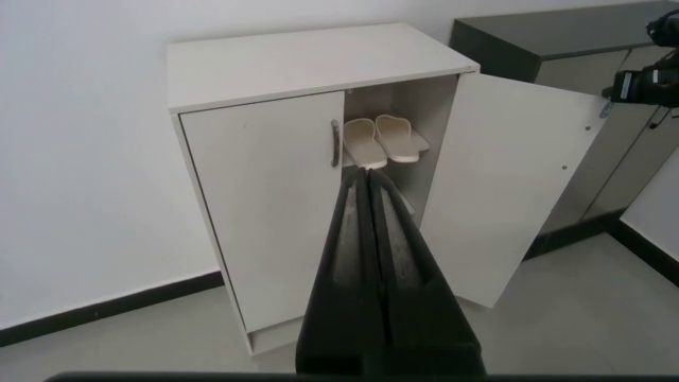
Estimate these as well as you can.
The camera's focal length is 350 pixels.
how far is the surface at (106, 263) from the surface at (221, 146) in real life
(Unit: mm)
757 millimetres.

Along the camera's depth axis, how much farther is the surface at (106, 263) than the surface at (295, 96)? (Unit: mm)
476 millimetres.

Which is at less depth: the surface at (454, 59) or the surface at (552, 258)?
The surface at (454, 59).

please estimate depth for the surface at (67, 290)
(Unit: mm)
1063 millimetres.

Estimate the real-world distance between the surface at (552, 258) and the surface at (67, 290). (Unit: mm)
1795 millimetres.

Checking: how far is the surface at (654, 141) from my camera right now? (Unit: mm)
1190 millimetres.

From the camera, how far is the surface at (221, 146)? (Unit: mm)
580 millimetres.

